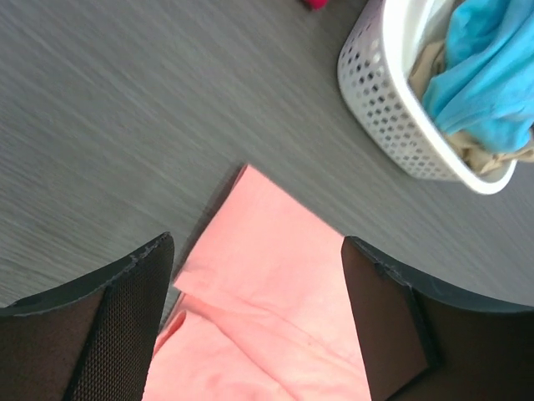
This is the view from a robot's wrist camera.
Relative to the fingertips, is the white laundry basket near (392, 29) or the pink cloth near (268, 332) nearer?
pink cloth

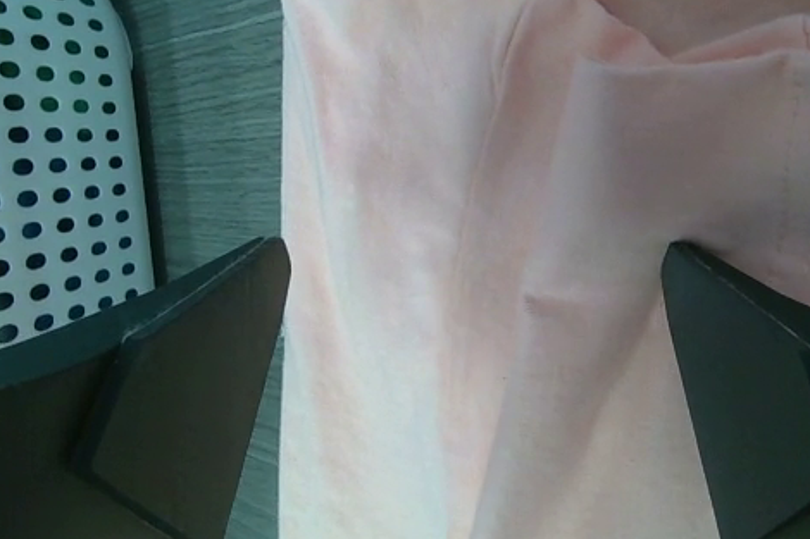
Relative to the fingertips, is the pink cloth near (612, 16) or the white laundry basket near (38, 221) nearer?
pink cloth

